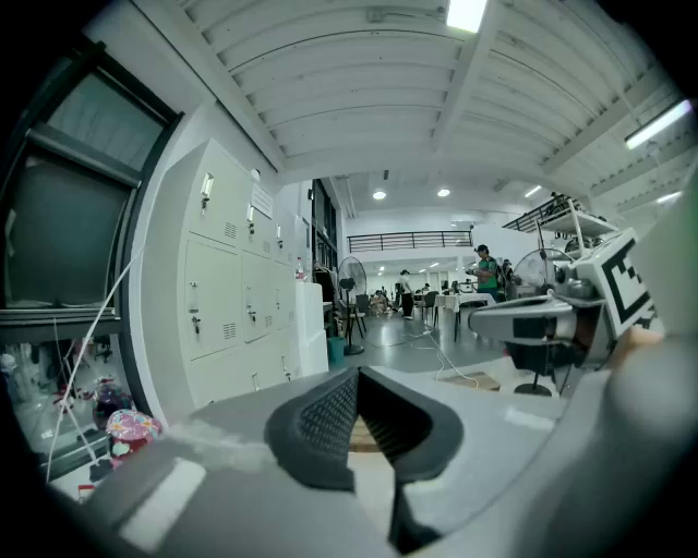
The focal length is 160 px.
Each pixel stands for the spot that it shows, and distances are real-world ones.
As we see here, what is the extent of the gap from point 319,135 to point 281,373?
2267 mm

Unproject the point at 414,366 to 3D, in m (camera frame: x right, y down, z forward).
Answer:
(0.709, 0.971, 1.749)

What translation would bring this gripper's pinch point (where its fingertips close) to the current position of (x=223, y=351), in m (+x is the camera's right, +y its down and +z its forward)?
(-0.545, 0.224, 0.433)

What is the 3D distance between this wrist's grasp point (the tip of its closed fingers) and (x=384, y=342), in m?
2.763

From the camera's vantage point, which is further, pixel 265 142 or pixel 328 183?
pixel 328 183

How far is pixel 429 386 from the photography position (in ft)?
0.244

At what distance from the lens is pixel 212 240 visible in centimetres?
53.1

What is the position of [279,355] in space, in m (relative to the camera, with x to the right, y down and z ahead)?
(-0.476, 0.462, 0.955)

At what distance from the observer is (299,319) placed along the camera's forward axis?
50.39 inches

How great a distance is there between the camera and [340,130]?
1.382 metres

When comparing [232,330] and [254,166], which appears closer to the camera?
[232,330]

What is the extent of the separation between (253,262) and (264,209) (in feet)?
1.142

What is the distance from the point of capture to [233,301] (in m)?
0.642

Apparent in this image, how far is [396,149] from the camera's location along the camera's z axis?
61.39 inches

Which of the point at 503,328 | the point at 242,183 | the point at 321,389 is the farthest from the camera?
the point at 242,183

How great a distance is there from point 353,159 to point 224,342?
2.031m

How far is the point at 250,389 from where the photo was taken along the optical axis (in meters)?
0.648

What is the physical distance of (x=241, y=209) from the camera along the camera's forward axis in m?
0.692

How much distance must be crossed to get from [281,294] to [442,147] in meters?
2.207

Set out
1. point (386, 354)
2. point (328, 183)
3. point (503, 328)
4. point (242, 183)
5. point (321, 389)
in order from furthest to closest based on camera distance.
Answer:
1. point (328, 183)
2. point (386, 354)
3. point (242, 183)
4. point (503, 328)
5. point (321, 389)

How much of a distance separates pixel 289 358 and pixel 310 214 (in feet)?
8.482

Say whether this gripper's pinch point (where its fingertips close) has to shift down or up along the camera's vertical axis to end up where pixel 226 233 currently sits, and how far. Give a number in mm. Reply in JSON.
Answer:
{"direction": "up", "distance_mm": 276}

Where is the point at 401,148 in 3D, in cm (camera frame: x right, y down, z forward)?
(55.0, -156.5, 155.2)

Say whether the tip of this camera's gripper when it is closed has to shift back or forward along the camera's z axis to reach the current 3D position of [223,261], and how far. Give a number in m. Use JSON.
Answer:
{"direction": "forward", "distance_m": 0.482}

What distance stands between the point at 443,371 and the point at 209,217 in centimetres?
221.4

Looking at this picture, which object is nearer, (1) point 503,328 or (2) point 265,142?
(1) point 503,328

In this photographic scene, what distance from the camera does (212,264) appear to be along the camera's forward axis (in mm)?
535
